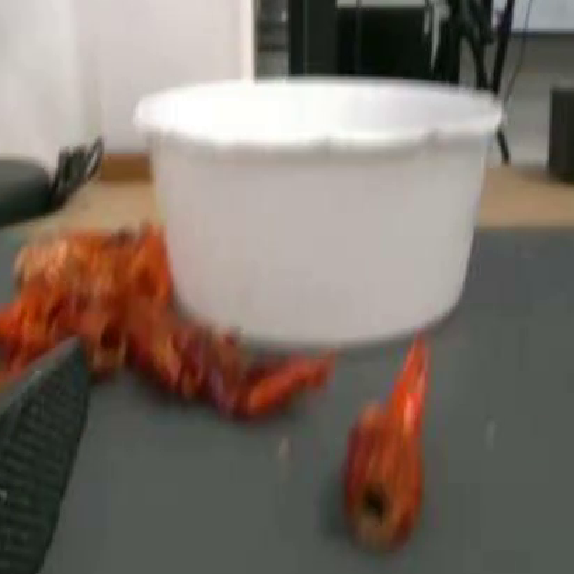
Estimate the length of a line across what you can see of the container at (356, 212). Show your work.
Real size: about 17.5 cm
Opposite edges: (162, 212), (475, 212)
Size in pixels = 475 - 162 = 313 px
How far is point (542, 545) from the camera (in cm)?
24.2
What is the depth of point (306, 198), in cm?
33.6
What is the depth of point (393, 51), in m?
2.48
